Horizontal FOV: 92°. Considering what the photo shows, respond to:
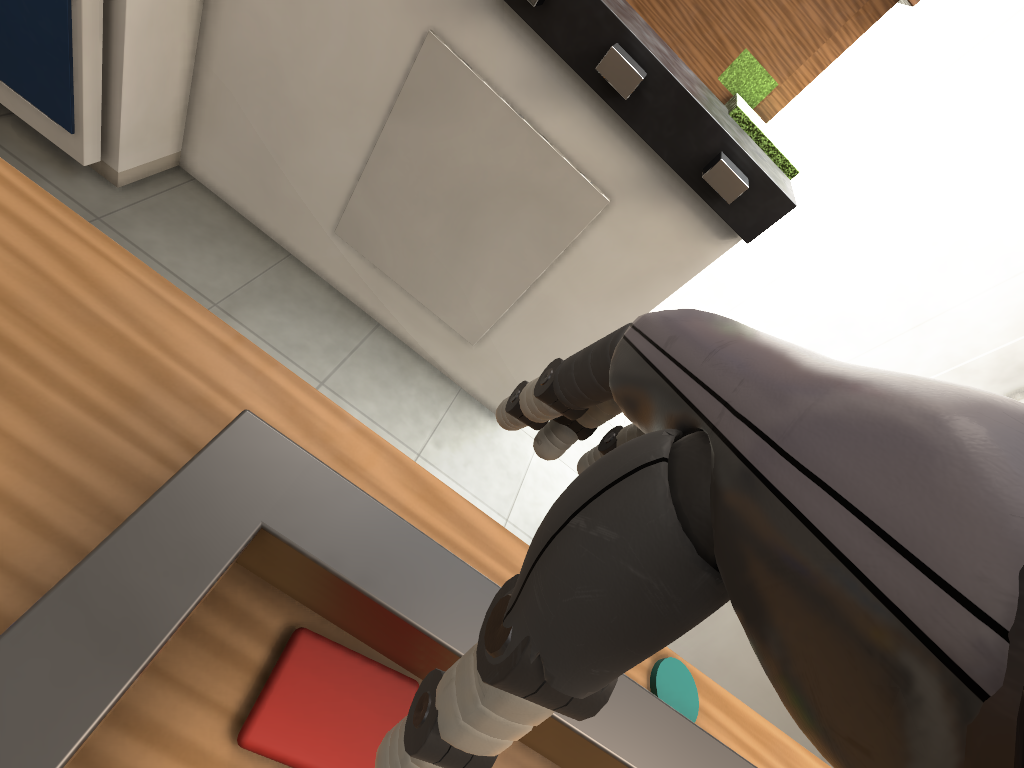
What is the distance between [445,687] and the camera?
0.345 feet

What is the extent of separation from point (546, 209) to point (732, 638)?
3.100 feet

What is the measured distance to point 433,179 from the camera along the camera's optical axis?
1094 millimetres

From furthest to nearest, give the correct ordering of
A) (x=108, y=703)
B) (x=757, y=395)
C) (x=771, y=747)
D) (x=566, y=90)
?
(x=566, y=90) → (x=771, y=747) → (x=108, y=703) → (x=757, y=395)

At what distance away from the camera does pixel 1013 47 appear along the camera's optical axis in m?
1.385

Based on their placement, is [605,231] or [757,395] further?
[605,231]

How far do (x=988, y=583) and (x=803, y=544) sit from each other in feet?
0.046

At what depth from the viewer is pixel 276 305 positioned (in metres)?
1.269

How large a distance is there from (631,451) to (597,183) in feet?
3.330

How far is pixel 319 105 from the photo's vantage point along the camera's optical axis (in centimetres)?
108.1

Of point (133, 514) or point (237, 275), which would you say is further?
point (237, 275)

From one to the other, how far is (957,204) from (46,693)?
7.564 feet

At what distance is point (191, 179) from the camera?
1.311m

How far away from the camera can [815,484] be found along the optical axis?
0.178 feet

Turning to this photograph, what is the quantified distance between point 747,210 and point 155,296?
3.020 ft

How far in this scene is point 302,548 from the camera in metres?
0.212

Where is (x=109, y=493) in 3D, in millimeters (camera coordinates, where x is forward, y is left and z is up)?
(232, 188, -51)

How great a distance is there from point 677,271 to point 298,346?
91.8 centimetres

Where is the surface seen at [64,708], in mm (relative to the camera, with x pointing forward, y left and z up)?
(151, 136, -99)

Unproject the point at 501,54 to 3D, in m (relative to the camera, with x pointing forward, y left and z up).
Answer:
(0.908, 0.019, 0.602)

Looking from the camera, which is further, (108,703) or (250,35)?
(250,35)

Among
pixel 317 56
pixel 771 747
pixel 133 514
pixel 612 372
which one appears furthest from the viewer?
pixel 317 56

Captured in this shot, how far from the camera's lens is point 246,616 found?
0.239 meters
